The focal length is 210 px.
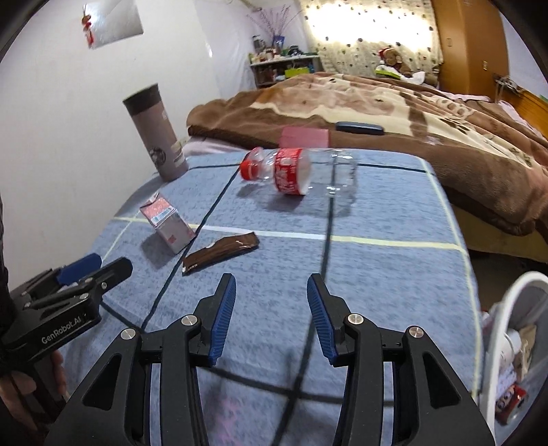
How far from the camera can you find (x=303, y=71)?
167.3cm

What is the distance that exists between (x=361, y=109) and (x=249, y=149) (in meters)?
0.459

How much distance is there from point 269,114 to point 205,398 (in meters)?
0.742

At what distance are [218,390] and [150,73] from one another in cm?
147.2

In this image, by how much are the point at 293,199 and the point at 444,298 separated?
21.0 centimetres

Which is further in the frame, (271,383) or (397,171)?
(397,171)

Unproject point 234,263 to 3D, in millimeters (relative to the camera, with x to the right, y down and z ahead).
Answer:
(-35, 36, 215)

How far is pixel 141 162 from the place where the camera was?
40.21 inches

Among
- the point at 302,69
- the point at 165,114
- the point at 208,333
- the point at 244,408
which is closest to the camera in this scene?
the point at 208,333

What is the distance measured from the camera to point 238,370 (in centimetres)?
13.8

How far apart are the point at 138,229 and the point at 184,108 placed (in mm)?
1298

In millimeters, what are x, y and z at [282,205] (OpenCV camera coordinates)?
(18, -29, 264)

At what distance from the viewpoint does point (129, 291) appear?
0.212 m

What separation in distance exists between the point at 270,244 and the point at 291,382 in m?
0.139

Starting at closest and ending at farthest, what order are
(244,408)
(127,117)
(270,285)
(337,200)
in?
(244,408) < (270,285) < (337,200) < (127,117)

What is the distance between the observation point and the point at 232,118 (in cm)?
61.1

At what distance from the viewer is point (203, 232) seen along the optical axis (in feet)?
0.844

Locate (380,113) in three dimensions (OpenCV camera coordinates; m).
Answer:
(0.401, -0.412, 0.599)

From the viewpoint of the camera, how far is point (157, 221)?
0.212m

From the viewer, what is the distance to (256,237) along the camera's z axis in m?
0.231

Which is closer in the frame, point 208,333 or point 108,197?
point 208,333

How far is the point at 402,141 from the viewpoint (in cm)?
42.8
